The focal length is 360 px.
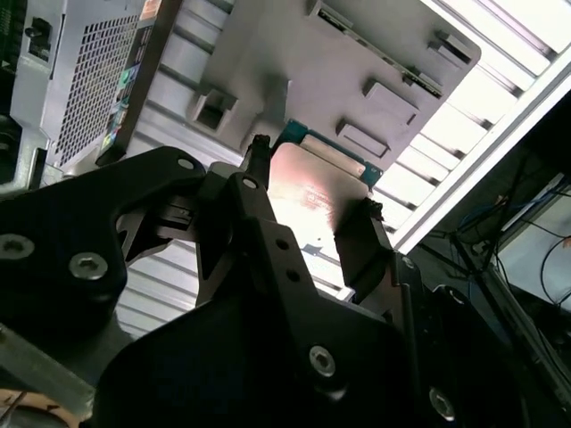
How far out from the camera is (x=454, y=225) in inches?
56.48

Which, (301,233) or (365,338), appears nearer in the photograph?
(365,338)

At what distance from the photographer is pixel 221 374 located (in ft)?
0.20

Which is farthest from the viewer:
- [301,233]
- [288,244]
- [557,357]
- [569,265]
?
[569,265]

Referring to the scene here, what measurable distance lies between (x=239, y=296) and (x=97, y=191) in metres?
0.04

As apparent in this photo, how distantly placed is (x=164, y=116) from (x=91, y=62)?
0.15 meters

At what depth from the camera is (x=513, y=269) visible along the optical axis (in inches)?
55.06

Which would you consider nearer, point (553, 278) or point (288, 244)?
point (288, 244)

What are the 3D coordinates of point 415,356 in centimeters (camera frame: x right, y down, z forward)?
(2.8, 3.0, 7.4)

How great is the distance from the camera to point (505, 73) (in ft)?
1.12

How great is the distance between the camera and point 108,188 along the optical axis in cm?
8.4

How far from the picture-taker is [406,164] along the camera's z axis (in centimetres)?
39.9

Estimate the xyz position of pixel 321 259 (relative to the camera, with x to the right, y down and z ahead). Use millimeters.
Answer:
(51, 63, 477)

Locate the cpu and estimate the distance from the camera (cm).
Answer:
(308, 191), 15.2 cm

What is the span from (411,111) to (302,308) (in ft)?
1.06

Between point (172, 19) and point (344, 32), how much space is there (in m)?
0.15

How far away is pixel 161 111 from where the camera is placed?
372mm

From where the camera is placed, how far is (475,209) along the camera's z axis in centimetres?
139.0
